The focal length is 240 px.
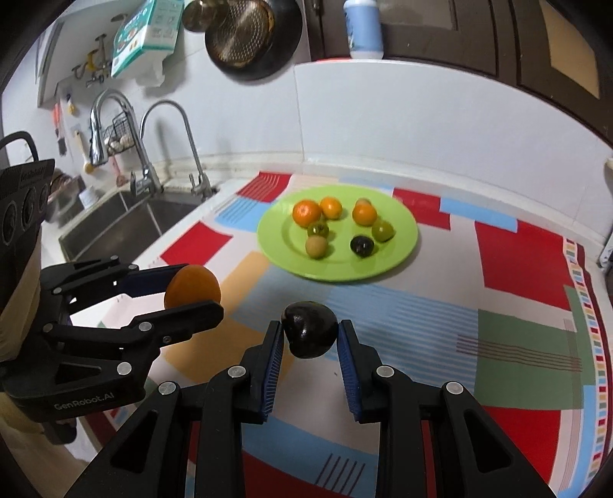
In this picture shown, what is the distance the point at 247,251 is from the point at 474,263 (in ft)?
1.020

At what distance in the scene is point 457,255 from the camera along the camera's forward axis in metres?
0.273

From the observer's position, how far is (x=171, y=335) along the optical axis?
3.88 inches

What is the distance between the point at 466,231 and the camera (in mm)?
308

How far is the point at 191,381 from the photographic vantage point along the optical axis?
0.600ft

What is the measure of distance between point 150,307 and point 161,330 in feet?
0.678

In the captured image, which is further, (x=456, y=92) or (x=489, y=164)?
(x=489, y=164)

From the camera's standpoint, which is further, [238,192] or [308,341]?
[238,192]

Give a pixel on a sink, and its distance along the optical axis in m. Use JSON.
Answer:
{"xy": [115, 222], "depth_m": 0.521}

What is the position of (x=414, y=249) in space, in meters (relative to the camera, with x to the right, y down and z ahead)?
(0.138, -0.018, 0.289)

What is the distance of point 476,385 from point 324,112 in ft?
1.487

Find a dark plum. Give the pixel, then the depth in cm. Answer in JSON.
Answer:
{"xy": [309, 334], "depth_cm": 10.5}

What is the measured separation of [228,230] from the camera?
361 millimetres

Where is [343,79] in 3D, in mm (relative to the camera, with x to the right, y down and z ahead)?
(55, -309, 305)

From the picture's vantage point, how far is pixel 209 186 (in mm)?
498

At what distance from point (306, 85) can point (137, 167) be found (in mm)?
830

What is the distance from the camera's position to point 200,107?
444 millimetres

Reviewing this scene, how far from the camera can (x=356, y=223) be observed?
1.075 ft

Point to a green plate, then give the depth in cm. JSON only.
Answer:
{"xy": [402, 249], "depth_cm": 26.4}

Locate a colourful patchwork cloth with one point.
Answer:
(517,330)

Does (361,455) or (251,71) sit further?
(251,71)

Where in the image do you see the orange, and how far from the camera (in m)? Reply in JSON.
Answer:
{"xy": [192, 287], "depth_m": 0.126}
